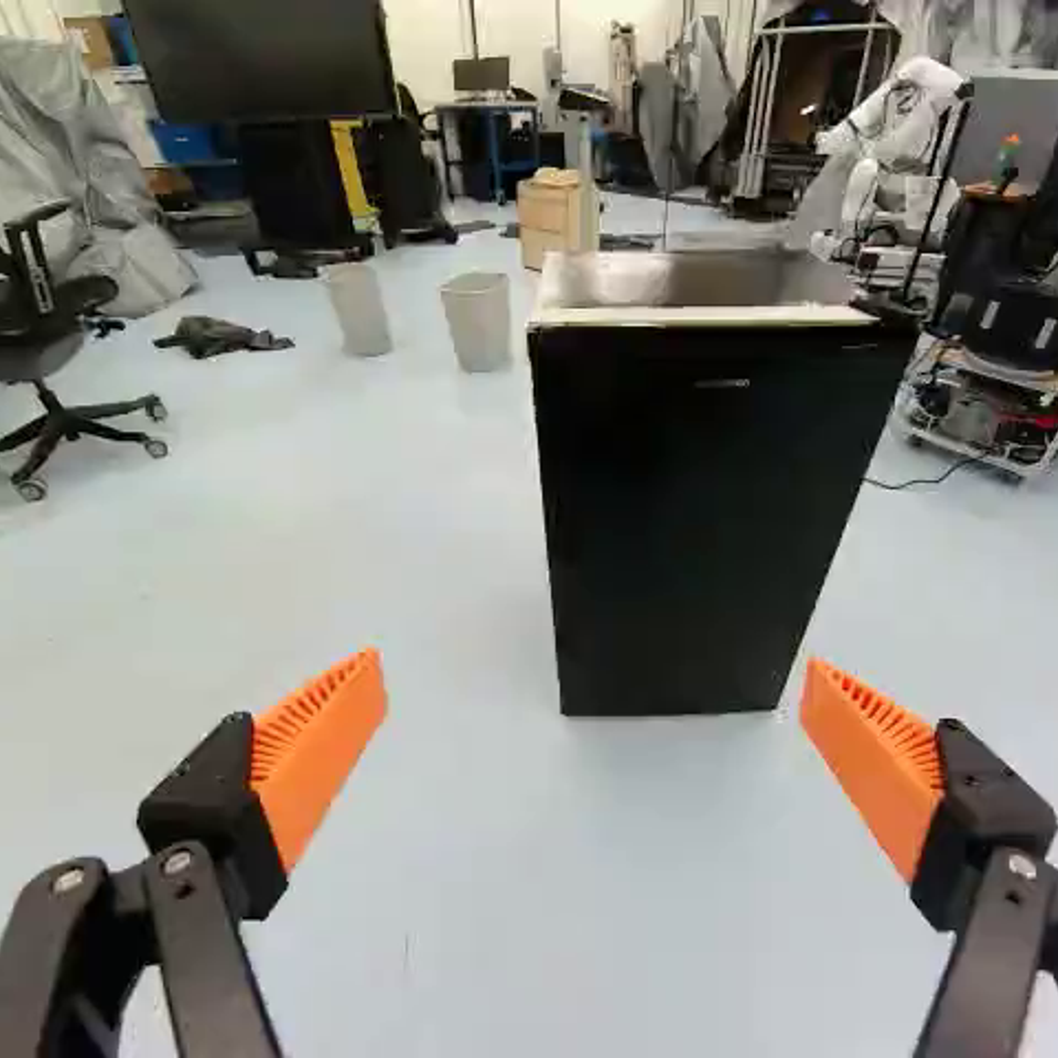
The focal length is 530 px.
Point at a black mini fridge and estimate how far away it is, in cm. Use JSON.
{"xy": [713, 384], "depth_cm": 64.9}
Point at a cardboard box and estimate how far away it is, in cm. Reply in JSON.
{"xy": [100, 45], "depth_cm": 324.7}
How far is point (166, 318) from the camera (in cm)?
319.7
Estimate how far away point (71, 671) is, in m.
1.190
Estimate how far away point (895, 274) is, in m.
2.310
